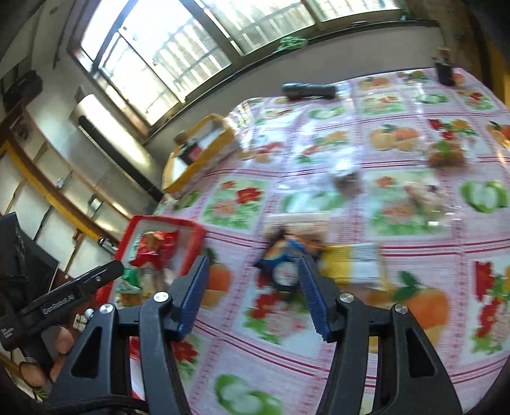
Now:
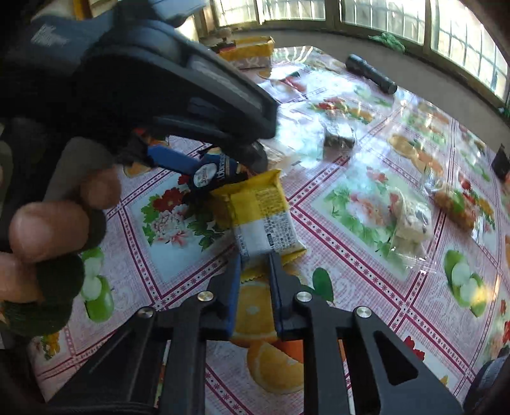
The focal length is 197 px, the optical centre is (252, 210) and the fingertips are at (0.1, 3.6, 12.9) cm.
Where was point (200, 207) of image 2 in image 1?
[294, 295]
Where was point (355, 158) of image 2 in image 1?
[364, 180]
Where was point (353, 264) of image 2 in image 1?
[415, 253]
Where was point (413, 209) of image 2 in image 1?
[424, 189]
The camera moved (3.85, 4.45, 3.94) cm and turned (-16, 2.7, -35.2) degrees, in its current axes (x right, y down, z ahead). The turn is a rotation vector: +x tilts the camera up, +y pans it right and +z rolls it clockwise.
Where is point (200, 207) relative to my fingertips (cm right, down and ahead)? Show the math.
In image 1: (294, 295)
Lens distortion: small
With the camera's turn undone = (294, 295) rotated by (16, -2.7, 35.2) degrees = (246, 243)
Parallax in x = 246 − 200 = 46 px
Pixels from centre = 246 − 252 = -6 px
Depth = (focal length × move right − pixels from centre × move ahead) / parallax = (197 × 3.85 − (-6) × 3.94) / 46 = (758.45 − (-23.64)) / 46 = 782.09 / 46 = 17.0 cm
Right of the camera = (x − centre x) × depth / focal length = (200 − 252) × 17.0 / 197 = -4.5 cm
Down from the camera = (y − centre y) × depth / focal length = (207 − 210) × 17.0 / 197 = -0.3 cm
From the fingertips = (right, down, depth) − fingertips = (-4.5, -0.3, 17.0) − (0.1, 3.6, 12.9) = (-4.6, -3.9, 4.1) cm
Between the fingers? no
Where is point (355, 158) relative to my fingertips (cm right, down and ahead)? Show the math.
In image 1: (364, 180)
Lens distortion: too large to triangulate
Depth ≈ 17.8 cm
Right of the camera ≈ 10.6 cm
Down from the camera ≈ -5.4 cm
From the fingertips = (right, down, depth) − fingertips = (10.6, -5.4, 17.8) − (0.1, 3.6, 12.9) = (10.5, -9.0, 4.9) cm
Between the fingers? no
